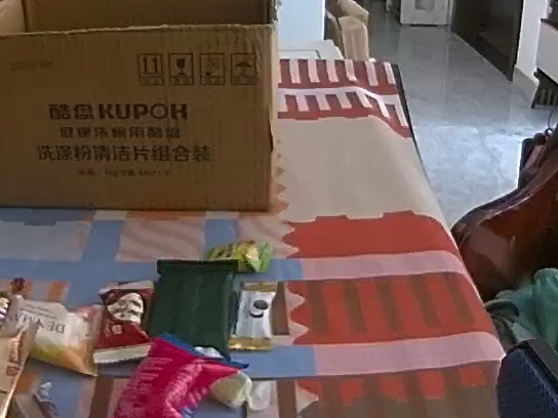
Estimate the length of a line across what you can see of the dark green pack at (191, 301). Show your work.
True span ≈ 5.3 cm
Edge pixels: (151, 294), (235, 309)
Span in pixels = √((235 − 151)² + (309 − 294)²) = 85 px
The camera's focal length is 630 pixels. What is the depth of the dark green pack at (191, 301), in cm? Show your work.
Depth = focal length × true span ÷ span in pixels = 630 × 5.3 ÷ 85 = 39.3 cm
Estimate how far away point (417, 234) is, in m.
0.449
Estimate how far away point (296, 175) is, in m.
0.536
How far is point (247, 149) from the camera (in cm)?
45.5
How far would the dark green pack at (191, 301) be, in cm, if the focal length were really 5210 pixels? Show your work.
Depth = focal length × true span ÷ span in pixels = 5210 × 5.3 ÷ 85 = 324.9 cm
